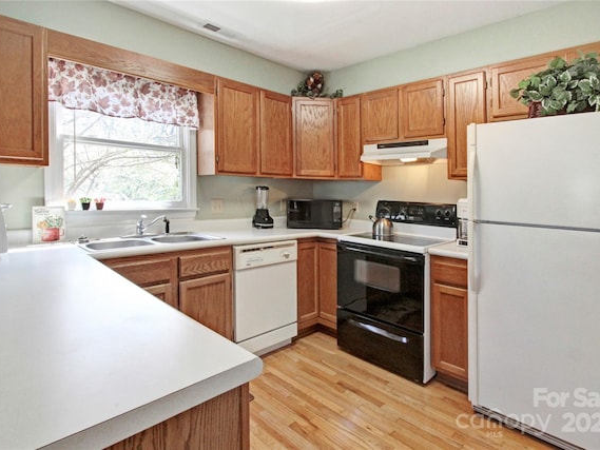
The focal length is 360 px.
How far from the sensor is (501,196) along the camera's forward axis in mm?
1809

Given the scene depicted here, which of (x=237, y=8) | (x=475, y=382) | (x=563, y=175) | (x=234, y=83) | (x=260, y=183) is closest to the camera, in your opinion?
(x=563, y=175)

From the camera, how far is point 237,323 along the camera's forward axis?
2510mm

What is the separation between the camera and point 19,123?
1.86m

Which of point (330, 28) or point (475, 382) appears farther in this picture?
point (330, 28)

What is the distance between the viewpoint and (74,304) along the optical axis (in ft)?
3.27

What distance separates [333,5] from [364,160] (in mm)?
1154

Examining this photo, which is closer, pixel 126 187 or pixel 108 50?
pixel 108 50

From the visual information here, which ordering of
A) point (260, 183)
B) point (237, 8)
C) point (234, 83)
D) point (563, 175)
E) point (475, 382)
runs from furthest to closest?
point (260, 183), point (234, 83), point (237, 8), point (475, 382), point (563, 175)

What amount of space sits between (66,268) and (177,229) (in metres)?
1.32

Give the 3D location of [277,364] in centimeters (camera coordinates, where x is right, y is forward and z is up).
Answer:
(-16, 256, -100)

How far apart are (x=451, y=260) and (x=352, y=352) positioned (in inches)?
41.0

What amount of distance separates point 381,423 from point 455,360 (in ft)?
2.09

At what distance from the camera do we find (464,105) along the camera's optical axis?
2.44m

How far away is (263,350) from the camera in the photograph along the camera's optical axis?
271 centimetres

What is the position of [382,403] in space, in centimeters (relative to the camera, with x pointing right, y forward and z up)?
(48, 207, -104)

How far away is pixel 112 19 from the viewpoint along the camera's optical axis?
92.1 inches

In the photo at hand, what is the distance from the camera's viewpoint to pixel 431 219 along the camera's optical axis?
9.16 feet

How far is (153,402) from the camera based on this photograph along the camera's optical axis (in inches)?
21.0

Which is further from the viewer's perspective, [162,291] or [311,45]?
[311,45]

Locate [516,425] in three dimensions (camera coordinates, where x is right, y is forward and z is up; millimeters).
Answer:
(1118, 1827, -1035)

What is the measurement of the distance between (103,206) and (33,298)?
5.20 feet

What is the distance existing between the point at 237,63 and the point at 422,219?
6.59 ft
